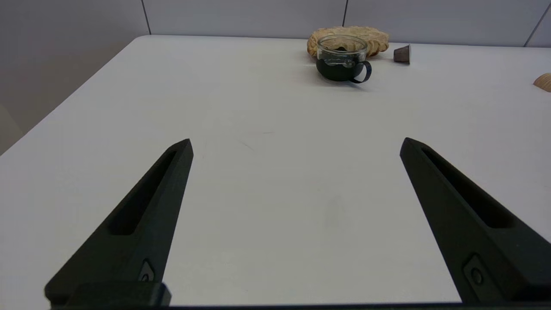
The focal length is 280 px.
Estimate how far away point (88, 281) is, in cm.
6.0
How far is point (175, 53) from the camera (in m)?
0.514
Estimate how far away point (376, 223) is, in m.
0.237
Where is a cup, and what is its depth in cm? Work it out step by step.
Location: (341, 63)
Opposite edges: (317, 57), (364, 59)
Span in the image = √((364 − 317)² + (59 − 57)²) = 47 px
Real span ≈ 7.0 cm
Distance = focal length × real span ÷ span in the image = 280 × 7.0 ÷ 47 = 41.7 cm
